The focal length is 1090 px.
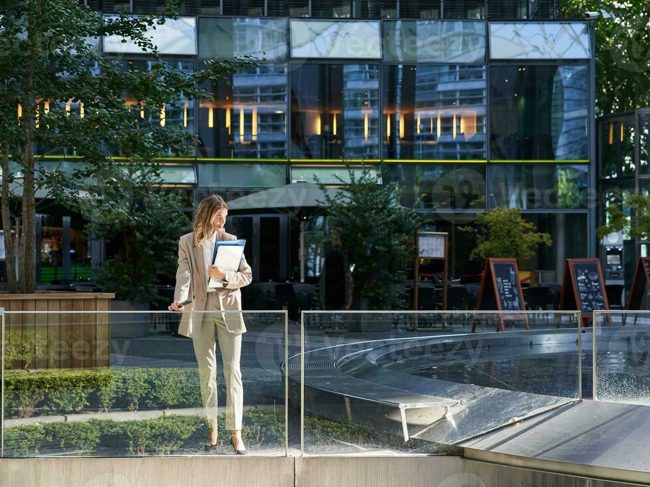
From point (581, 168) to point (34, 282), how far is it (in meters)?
19.3

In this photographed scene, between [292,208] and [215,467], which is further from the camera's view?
[292,208]

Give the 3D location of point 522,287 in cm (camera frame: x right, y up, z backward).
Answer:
(428, -95, -2361)

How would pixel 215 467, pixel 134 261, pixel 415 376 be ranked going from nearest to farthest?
pixel 215 467 → pixel 415 376 → pixel 134 261

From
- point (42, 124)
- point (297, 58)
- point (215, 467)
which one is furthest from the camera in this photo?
point (297, 58)

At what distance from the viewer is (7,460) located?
7.10 metres

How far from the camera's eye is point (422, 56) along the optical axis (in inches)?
1118

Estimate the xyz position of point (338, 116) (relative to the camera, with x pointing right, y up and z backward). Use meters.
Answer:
(0.35, 3.33, -28.44)

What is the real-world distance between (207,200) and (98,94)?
5703mm

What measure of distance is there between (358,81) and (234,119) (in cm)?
339

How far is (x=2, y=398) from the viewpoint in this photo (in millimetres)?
7120

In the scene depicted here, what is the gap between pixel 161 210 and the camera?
18.0 meters

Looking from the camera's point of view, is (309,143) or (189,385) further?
(309,143)

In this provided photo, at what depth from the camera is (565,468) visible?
7024mm

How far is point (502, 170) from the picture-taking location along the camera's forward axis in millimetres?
28571

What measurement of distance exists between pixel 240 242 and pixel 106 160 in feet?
20.0

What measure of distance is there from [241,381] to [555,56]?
75.2 feet

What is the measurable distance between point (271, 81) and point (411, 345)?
1971cm

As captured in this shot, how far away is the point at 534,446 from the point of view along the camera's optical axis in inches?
286

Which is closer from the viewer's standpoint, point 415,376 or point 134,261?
point 415,376

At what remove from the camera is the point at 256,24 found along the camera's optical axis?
27.9m

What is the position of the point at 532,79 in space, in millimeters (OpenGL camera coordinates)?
(5452, 4316, -28495)

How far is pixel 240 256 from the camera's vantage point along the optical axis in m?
7.38
